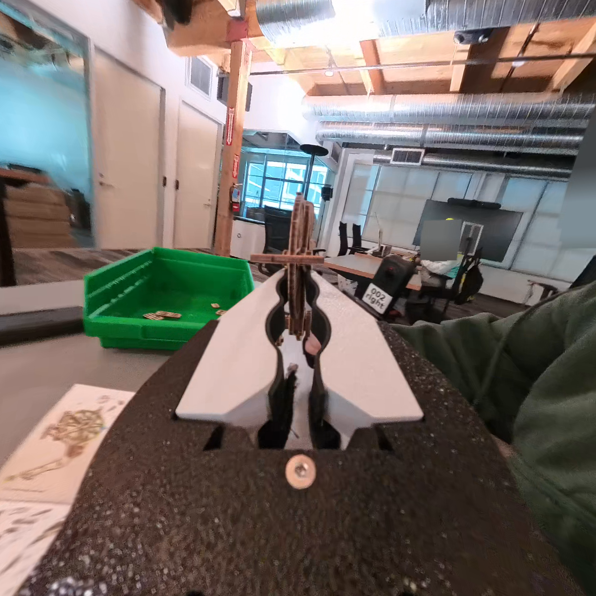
depth reading for the point at <100, 66>:
3.0 metres
the point at <75, 5> depth (from camera):
2.7 metres
closer one (the point at <15, 527>, the point at <120, 37>):
the point at <15, 527>
sensor-to-point at <443, 281> distance:
2.9 metres
nearest to cam (the point at <241, 221>|the point at <190, 358>):
the point at <190, 358>
real distance the point at <100, 66> to the point at <75, 5>:
0.5 metres
